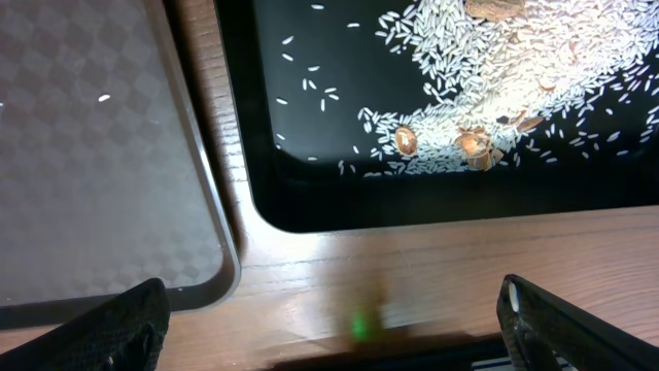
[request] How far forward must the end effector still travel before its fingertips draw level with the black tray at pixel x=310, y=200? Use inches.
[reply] Depth-wise, along the approach, the black tray at pixel x=310, y=200 lies in front of the fingers by 4.6 inches.
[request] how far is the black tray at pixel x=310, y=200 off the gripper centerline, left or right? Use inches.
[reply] Taken left-right from the claw, the black tray at pixel x=310, y=200 is located 0.4 inches to the left.
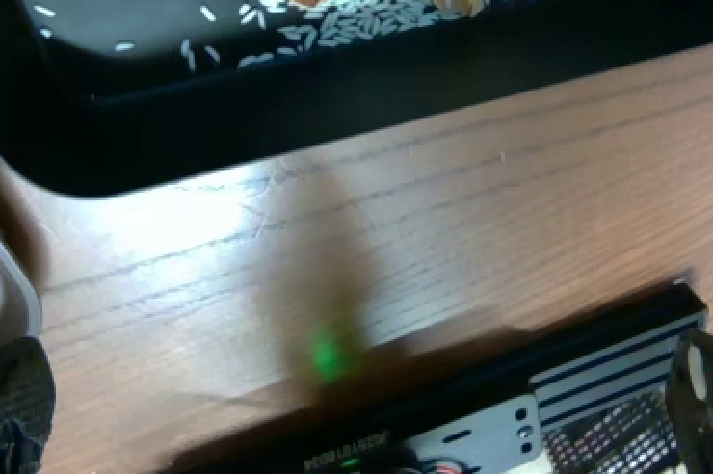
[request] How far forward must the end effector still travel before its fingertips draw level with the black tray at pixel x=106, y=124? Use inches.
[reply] Depth-wise, along the approach, the black tray lies in front of the fingers by 4.5 inches.
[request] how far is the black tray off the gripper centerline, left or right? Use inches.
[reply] Taken left-right from the claw, the black tray is located 3.1 inches to the left.
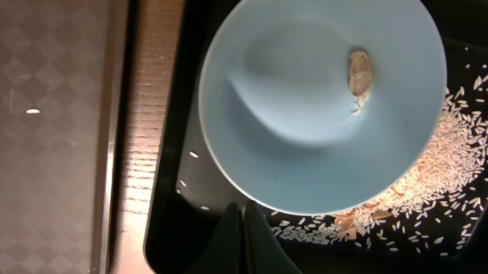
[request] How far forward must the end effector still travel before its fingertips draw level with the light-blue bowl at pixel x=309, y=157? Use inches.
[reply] Depth-wise, along the approach, the light-blue bowl lies in front of the fingers by 3.1 inches.
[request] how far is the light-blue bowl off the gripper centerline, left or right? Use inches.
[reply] Taken left-right from the claw, the light-blue bowl is located 1.9 inches to the right.
